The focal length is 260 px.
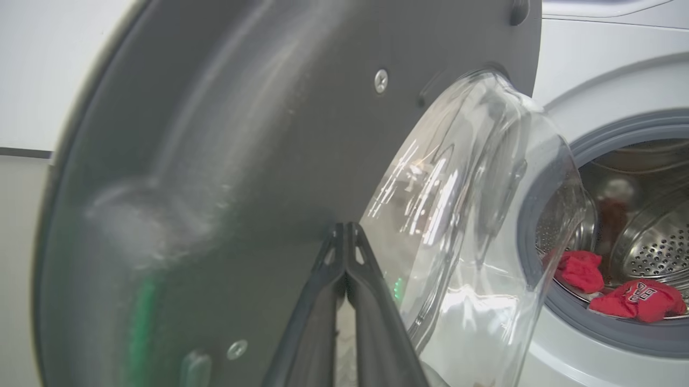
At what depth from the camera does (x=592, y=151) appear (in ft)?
1.11

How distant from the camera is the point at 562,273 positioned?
45.2 centimetres

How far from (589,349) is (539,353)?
72 mm

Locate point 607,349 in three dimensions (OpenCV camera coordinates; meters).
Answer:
(0.405, 0.245, 0.376)

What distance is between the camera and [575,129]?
1.131 feet

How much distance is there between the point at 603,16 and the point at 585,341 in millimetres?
465

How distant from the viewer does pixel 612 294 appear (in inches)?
16.06

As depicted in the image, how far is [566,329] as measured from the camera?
0.41m

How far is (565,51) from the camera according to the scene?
1.026 ft

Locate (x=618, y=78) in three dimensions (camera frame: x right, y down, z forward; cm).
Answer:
(33.3, -13.6, 29.7)

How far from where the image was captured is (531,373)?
0.44 metres

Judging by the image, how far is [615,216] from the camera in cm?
55.8

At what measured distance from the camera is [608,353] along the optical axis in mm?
376

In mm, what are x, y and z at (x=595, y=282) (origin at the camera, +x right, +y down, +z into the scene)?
(428, 159, 427)
